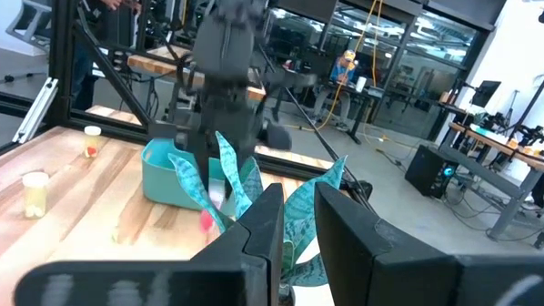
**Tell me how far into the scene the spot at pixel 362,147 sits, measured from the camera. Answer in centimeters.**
Close to 436.2 cm.

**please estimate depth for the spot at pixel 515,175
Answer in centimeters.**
Close to 308.6 cm.

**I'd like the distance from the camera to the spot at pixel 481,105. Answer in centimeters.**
It's about 349.3 cm away.

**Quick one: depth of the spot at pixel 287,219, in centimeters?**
The depth is 32.0 cm.

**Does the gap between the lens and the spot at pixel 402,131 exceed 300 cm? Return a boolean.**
true

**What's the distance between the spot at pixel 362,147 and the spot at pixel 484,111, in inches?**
Looks like 60.9 in.

